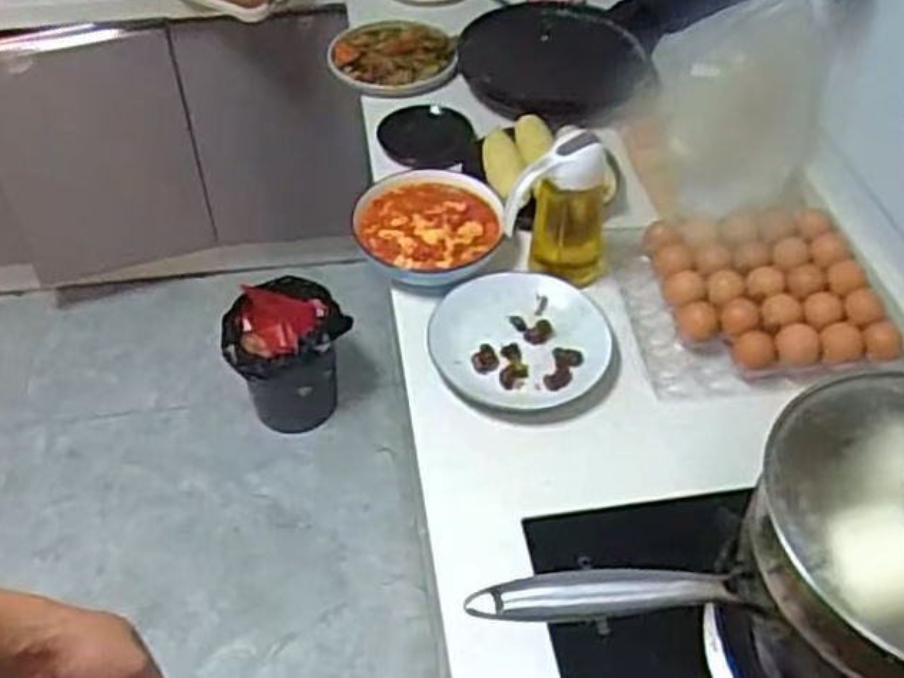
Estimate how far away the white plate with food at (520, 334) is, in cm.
107.5
